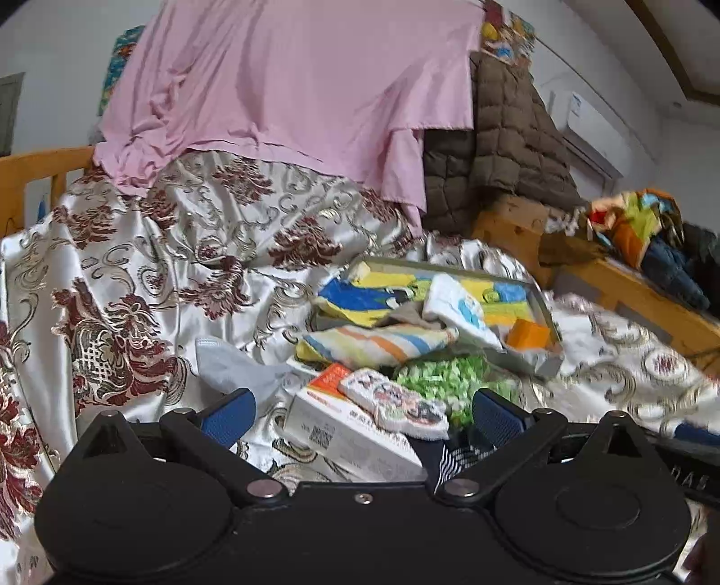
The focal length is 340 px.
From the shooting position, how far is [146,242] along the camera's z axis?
1.488ft

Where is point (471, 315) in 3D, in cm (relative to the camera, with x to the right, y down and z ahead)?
(14.6, 0.7, 44.3)

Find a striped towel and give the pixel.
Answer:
(374, 344)

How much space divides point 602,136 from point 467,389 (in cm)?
203.9

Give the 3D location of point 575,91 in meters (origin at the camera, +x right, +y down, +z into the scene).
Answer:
(1.295, -1.347, 1.428)

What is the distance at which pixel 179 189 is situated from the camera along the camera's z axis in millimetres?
634

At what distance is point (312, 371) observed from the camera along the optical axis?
35.4 cm

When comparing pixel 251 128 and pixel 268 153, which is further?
pixel 251 128

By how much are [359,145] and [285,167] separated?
0.407 m

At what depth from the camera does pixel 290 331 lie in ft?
1.424

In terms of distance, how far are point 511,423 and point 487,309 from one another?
0.507 metres

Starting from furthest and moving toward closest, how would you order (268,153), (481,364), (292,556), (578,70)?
(578,70)
(268,153)
(481,364)
(292,556)

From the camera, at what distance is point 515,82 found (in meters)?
0.814

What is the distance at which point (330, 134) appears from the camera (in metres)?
1.092

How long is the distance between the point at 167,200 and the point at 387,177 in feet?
2.045

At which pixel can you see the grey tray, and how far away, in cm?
(547, 315), 51.2 cm

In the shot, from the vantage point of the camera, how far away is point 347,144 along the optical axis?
1123mm

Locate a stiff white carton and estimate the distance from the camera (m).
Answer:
(342, 432), 0.258 m

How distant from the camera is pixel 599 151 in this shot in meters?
1.467

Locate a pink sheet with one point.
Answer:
(293,90)

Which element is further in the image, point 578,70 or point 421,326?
point 578,70
